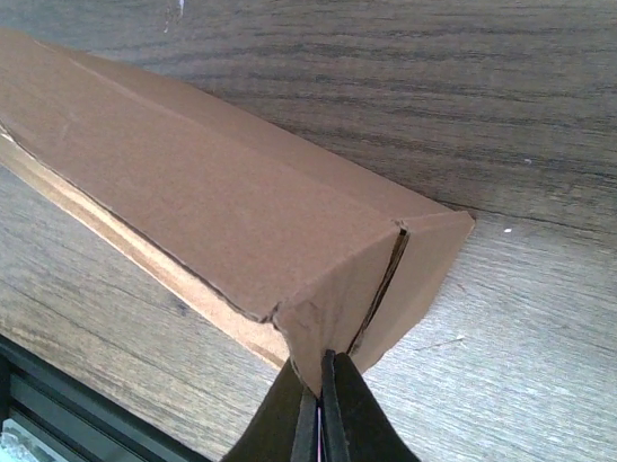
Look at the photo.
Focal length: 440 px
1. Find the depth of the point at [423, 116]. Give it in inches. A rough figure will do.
About 7 inches.
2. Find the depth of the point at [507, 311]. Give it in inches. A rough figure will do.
About 7 inches.
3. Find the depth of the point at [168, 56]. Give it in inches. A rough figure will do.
About 10 inches.
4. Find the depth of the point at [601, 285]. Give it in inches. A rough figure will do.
About 6 inches.
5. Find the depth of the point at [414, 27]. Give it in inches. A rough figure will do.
About 7 inches.
